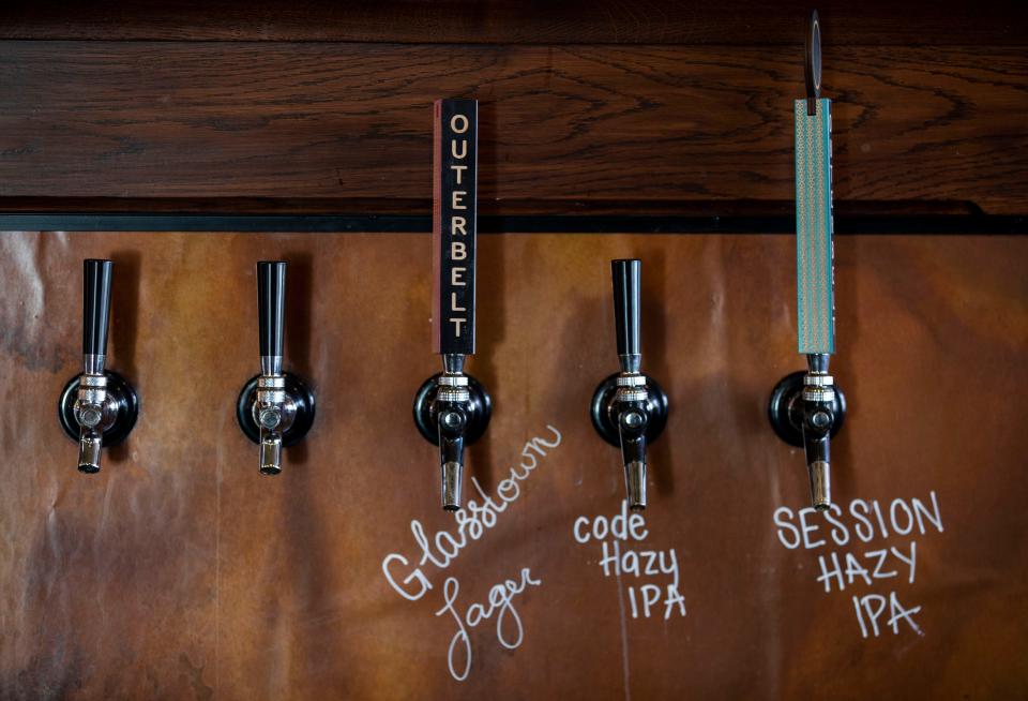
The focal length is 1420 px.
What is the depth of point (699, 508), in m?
1.237
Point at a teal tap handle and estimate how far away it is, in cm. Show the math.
Location: (815, 229)
Endpoints: (804, 99), (817, 352)
Size in pixels = √((817 - 804)² + (352 - 99)²) = 253 px
Physical size ≈ 21.0 cm
Depth = focal length × physical size / size in pixels = 1420 × 21.0 / 253 = 117.9 cm
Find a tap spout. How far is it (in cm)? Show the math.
Location: (818, 428)
Endpoints: (817, 353), (820, 510)
Size in pixels = √((820 - 817)² + (510 - 353)²) = 157 px
Physical size ≈ 12.9 cm
Depth = focal length × physical size / size in pixels = 1420 × 12.9 / 157 = 116.7 cm
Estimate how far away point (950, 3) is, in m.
1.220
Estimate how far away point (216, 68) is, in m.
1.211
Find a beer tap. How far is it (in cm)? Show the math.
Location: (815, 289)
Endpoints: (815, 11), (815, 508)
Size in pixels = 508 - 11 = 497 px
Physical size ≈ 41.2 cm
Depth = focal length × physical size / size in pixels = 1420 × 41.2 / 497 = 117.7 cm
